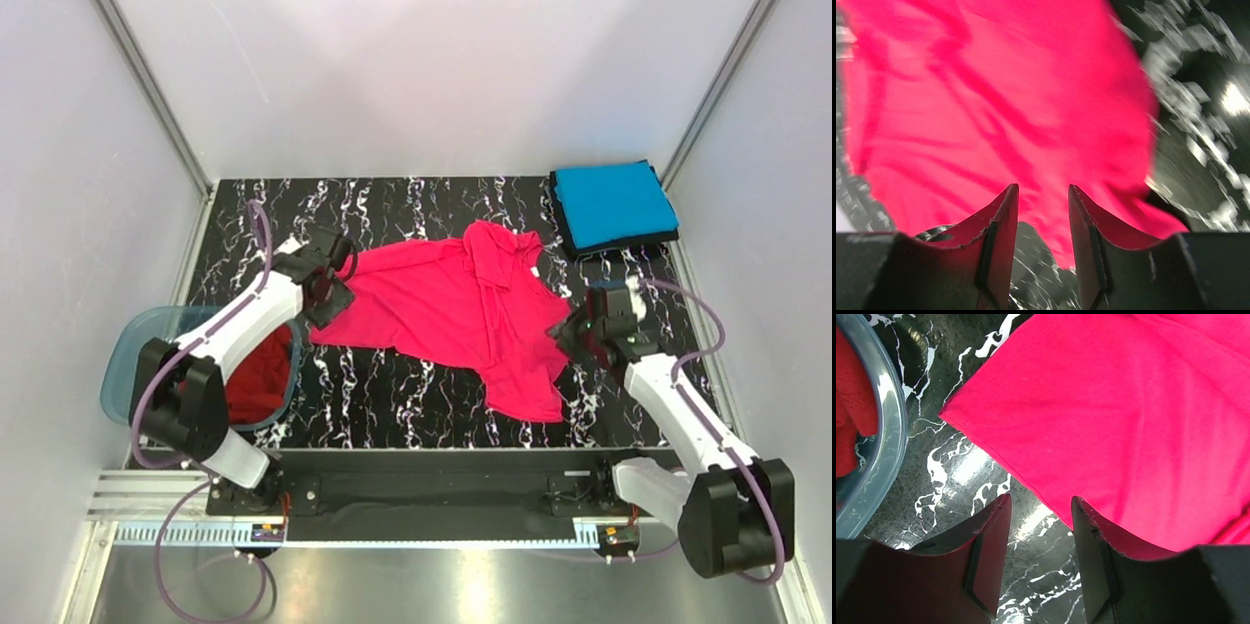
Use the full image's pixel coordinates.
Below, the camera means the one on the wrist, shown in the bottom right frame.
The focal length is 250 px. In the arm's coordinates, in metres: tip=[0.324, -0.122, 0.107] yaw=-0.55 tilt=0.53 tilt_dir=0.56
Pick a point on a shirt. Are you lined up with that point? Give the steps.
Shirt: pixel (1127, 424)
Spot straight below the gripper: (1016, 454)
Gap right in the picture ≈ 0.109 m
Gap up in the picture ≈ 0.025 m
Picture right, in the arm's axes = (cos(yaw), sin(yaw)) = (cos(-0.55), sin(-0.55)) = (0.853, -0.523)
Picture up, in the arm's axes = (-sin(yaw), cos(yaw)) = (0.523, 0.853)
Move = gap right * picture right + gap up * picture up = 0.109 * (0.853, -0.523) + 0.025 * (0.523, 0.853) = (0.106, -0.036) m
Goal = tip + move = (0.324, -0.122) + (0.106, -0.036) = (0.430, -0.158) m
Length of the move = sqrt(0.106^2 + (-0.036)^2) = 0.112 m
Lined up (within 0.02 m)? 0.112 >= 0.02, so no
